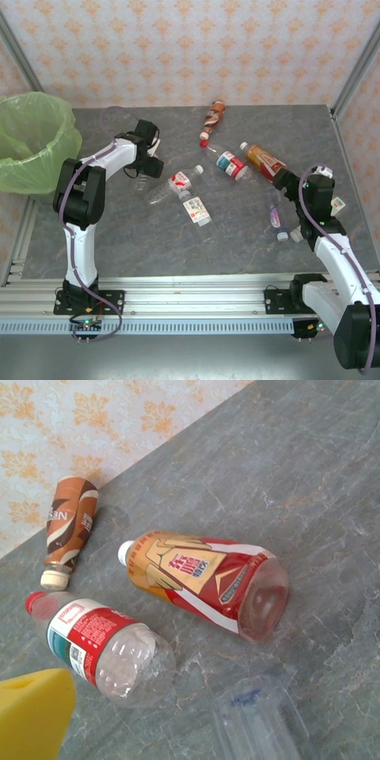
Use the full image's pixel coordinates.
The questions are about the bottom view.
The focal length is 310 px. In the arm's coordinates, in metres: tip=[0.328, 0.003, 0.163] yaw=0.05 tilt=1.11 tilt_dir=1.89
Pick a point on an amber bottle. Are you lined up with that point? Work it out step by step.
Amber bottle: pixel (208, 582)
Going straight down, the gripper lands at: (334, 730)
Error right in the image ≈ -0.060 m
Error up in the image ≈ 0.096 m
Image right, in the arm's axes = (cos(yaw), sin(yaw)) = (cos(0.05), sin(0.05)) = (0.999, 0.050)
Image up, in the arm's axes = (-sin(yaw), cos(yaw)) = (-0.050, 0.999)
Move = error right * image right + error up * image up = -0.060 * (0.999, 0.050) + 0.096 * (-0.050, 0.999) = (-0.065, 0.093) m
Target = tip + move = (0.328, 0.003) + (-0.065, 0.093) = (0.263, 0.096) m
Distance to move = sqrt((-0.065)^2 + 0.093^2) = 0.113 m
Lined up (within 0.02 m)? 0.113 >= 0.02, so no
